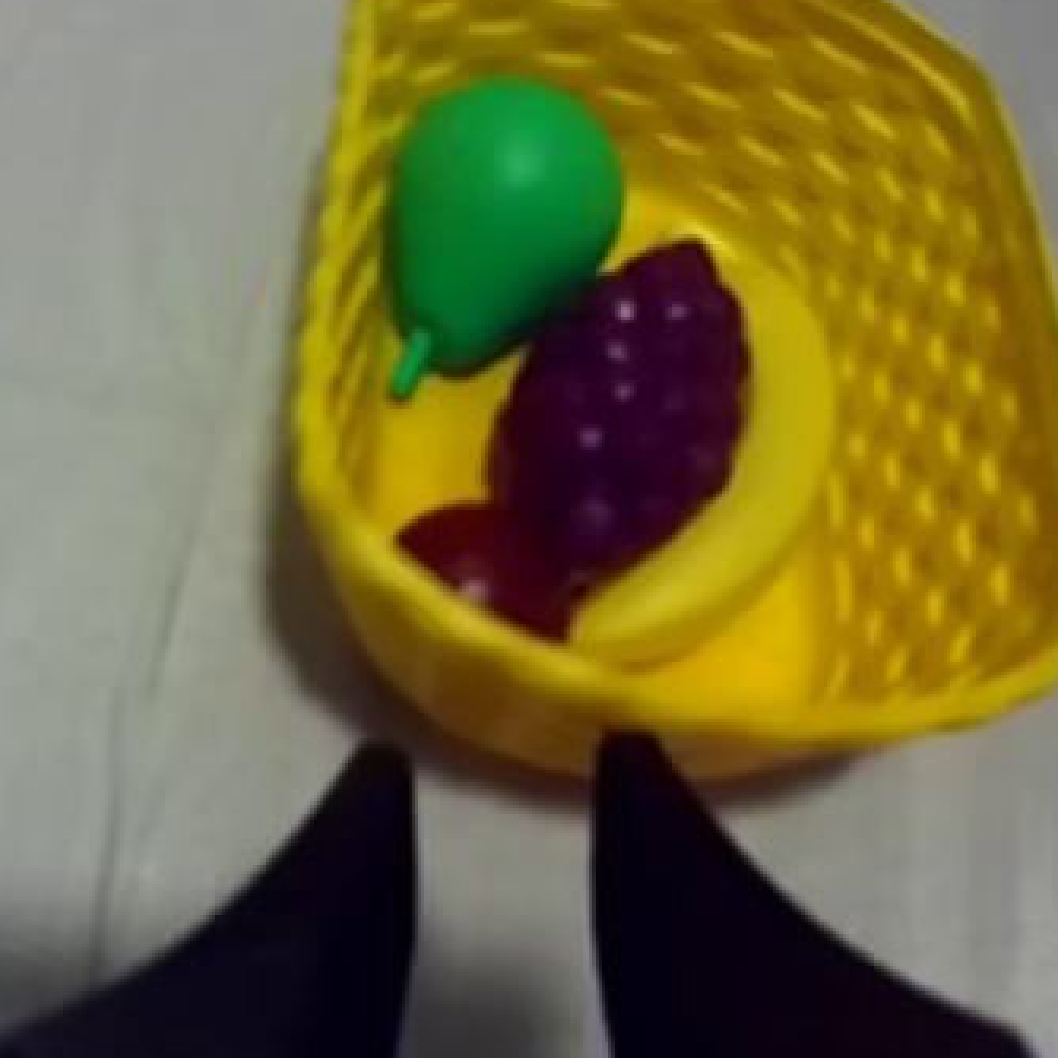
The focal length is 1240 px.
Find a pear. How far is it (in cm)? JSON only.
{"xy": [502, 201], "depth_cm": 30.6}
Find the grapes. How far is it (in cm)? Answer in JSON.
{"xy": [622, 403], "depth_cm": 29.0}
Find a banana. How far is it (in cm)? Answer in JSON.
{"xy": [761, 505], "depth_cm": 33.3}
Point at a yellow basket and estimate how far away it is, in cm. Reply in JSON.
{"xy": [980, 378], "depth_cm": 31.0}
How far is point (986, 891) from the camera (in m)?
0.325
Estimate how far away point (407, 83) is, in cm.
32.0
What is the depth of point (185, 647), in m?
0.289
